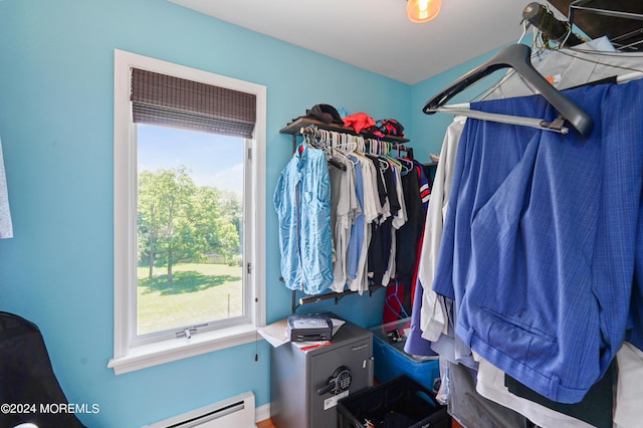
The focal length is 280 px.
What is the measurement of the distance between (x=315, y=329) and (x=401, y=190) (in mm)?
983

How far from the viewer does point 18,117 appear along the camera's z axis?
1.29 m

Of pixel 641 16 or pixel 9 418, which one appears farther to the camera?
pixel 9 418

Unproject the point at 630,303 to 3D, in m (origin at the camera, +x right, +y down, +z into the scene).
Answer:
(0.55, 0.16, 0.50)

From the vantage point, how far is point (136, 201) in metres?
1.59

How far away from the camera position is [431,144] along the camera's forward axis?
2475 millimetres

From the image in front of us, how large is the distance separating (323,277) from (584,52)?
1288 mm

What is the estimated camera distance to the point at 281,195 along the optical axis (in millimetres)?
1875

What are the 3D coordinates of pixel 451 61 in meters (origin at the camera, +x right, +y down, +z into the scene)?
(1.03, -1.20, 2.23)

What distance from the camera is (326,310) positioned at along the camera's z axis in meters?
2.14

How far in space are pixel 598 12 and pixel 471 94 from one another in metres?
1.60

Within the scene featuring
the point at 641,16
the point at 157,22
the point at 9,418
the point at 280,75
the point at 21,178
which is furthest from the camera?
the point at 280,75

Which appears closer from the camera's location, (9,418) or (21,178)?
(9,418)

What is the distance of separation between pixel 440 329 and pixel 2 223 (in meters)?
1.58

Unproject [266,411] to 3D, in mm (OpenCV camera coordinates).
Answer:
(-366, 1319, 1888)

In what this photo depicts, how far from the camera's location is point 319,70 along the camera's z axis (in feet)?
6.97

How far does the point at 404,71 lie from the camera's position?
94.7 inches

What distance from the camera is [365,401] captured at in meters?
1.67

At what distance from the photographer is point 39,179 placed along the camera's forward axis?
52.3 inches

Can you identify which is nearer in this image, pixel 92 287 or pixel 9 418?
pixel 9 418

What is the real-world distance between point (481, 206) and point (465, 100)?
6.52ft

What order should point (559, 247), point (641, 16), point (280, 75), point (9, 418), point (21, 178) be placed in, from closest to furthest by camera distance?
point (559, 247) < point (641, 16) < point (9, 418) < point (21, 178) < point (280, 75)

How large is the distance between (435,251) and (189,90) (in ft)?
5.23
